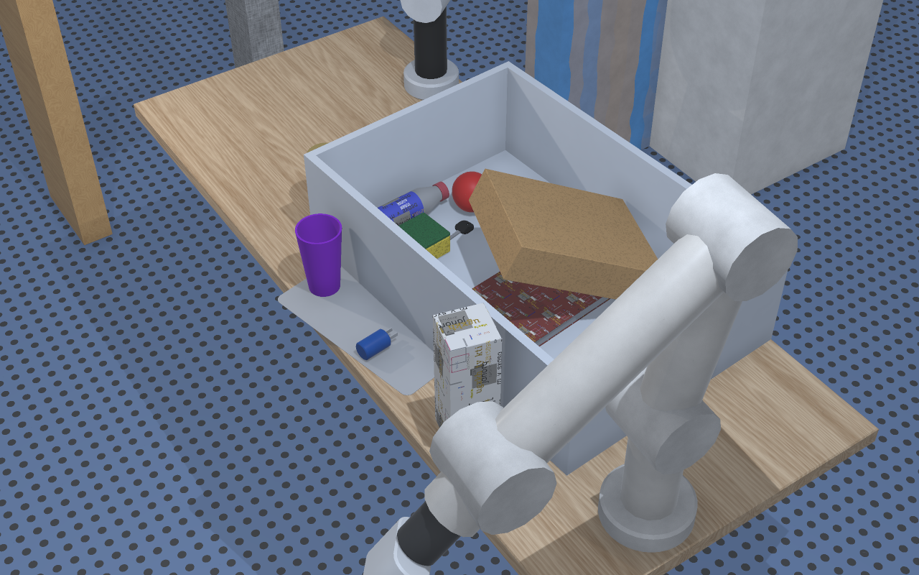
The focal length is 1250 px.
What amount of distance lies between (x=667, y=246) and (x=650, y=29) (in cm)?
152.1

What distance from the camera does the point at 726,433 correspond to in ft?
5.558

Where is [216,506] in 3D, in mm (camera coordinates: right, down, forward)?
(-519, 466, 2669)

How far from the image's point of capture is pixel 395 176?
6.584ft

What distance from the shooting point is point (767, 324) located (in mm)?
1785

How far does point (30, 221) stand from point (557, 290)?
1977 millimetres

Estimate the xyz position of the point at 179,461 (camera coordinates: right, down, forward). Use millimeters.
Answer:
(-618, 384, 2757)

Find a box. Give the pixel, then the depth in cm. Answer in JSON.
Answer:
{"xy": [560, 235], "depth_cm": 176.1}

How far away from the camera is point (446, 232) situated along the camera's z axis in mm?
1932

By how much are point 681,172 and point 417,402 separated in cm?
194.6

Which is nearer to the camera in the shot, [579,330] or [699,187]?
[699,187]

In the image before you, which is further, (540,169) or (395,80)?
(395,80)

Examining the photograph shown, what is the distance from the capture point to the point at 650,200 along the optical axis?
188.6cm

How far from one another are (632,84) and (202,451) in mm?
1504

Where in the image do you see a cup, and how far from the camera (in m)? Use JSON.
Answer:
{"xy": [321, 252], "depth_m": 1.817}

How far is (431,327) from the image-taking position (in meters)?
1.776

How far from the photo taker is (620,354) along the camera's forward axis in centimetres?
127.0

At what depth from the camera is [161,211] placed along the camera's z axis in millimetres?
3381

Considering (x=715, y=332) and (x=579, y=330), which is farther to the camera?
(x=579, y=330)
